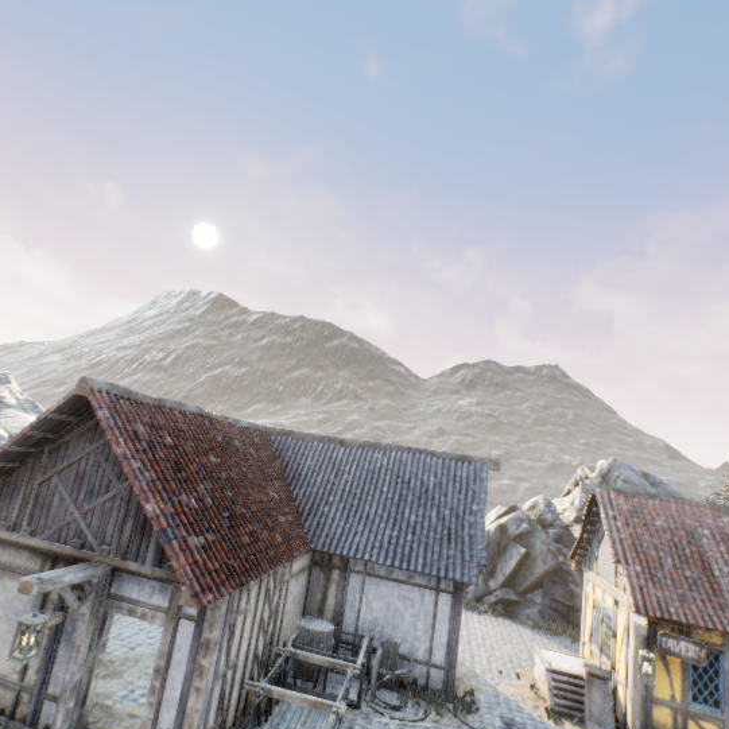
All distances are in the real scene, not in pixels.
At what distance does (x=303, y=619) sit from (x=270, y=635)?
70.6 inches

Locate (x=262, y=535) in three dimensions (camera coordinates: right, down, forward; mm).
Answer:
(-2232, 3766, 9186)

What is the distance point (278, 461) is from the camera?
44.6 feet

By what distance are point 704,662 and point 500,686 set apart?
4.90 meters

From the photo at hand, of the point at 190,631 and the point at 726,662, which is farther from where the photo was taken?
the point at 726,662

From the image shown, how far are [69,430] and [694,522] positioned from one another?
15.8 m

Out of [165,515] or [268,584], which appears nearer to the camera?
[165,515]

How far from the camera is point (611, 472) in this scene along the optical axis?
65.9 feet

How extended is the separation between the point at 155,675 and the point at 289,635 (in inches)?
175

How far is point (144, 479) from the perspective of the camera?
6.98m

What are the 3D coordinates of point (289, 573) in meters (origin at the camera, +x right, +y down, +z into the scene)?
(-1.82, 5.06, 10.11)

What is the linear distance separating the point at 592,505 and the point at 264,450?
10418 millimetres

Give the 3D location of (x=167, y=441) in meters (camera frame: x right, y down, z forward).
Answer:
(-3.95, 1.59, 8.50)

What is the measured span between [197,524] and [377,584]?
6155 mm

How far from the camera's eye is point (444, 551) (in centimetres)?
1096

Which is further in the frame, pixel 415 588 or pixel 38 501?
pixel 415 588

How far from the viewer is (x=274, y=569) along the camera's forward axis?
8.61 metres

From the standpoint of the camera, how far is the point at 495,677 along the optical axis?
12183 mm

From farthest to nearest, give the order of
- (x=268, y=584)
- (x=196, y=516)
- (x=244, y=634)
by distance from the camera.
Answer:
1. (x=268, y=584)
2. (x=244, y=634)
3. (x=196, y=516)

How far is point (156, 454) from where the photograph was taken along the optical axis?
7.72 m

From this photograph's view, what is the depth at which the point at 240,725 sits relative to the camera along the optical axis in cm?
810

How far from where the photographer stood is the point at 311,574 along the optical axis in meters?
11.9

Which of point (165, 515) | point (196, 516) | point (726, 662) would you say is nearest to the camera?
point (165, 515)
